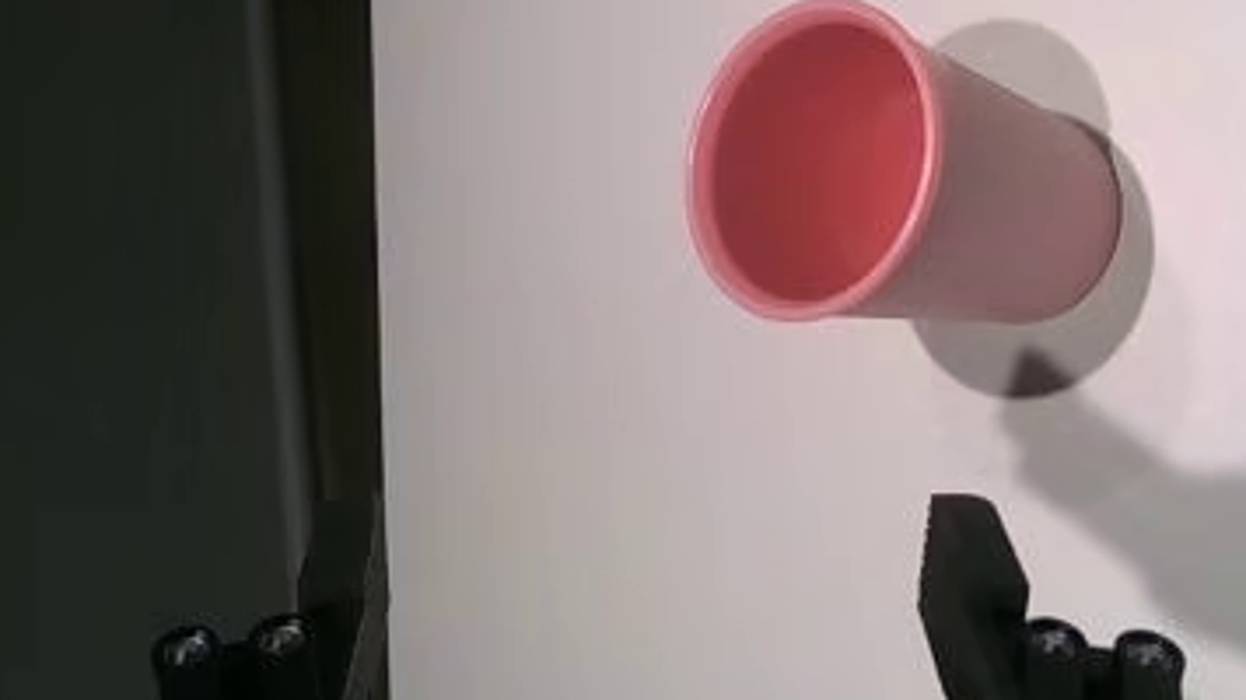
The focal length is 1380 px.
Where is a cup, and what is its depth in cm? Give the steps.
Pixel: (869, 180)
Edge pixels: (691, 159), (1107, 159)
Size in the image = 1107 − 691 = 416 px
Real size ≈ 9.6 cm
Distance from the camera = focal length × real size ÷ size in the image = 1380 × 9.6 ÷ 416 = 31.8 cm
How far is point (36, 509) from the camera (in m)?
0.908
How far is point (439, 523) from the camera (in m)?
0.499
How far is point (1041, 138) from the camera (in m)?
0.295
